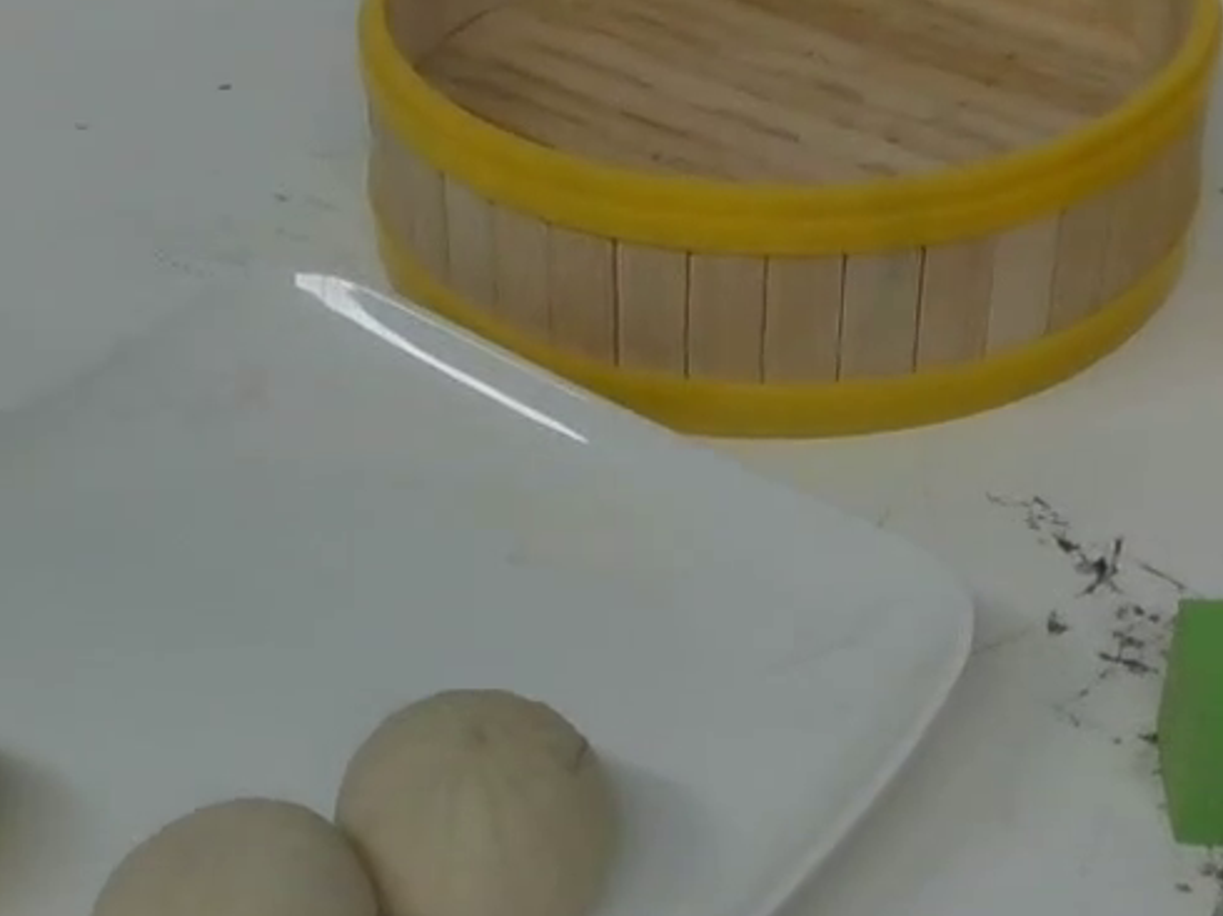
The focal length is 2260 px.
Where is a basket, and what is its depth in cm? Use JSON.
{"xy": [784, 56], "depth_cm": 64.2}
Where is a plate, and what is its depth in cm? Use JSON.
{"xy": [318, 522], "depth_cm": 53.0}
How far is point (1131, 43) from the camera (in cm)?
62.0
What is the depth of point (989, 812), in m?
0.452
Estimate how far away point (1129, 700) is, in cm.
47.4
